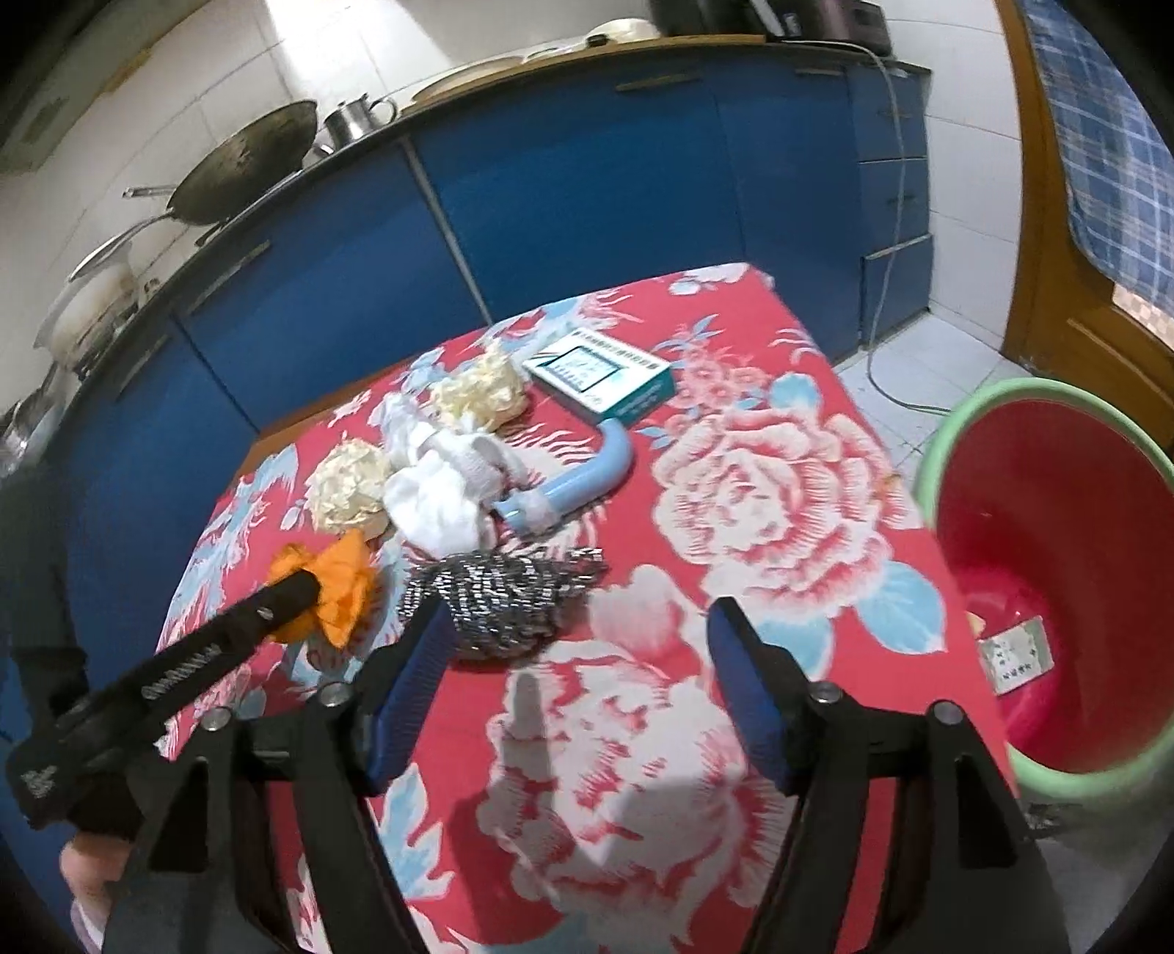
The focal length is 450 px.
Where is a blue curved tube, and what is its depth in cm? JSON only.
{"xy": [588, 477], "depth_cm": 20.0}
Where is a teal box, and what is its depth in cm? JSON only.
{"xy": [602, 374], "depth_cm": 24.1}
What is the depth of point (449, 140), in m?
0.426
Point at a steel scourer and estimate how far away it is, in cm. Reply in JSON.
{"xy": [500, 594], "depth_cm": 15.2}
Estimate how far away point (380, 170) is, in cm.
41.6
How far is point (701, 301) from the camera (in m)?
0.306
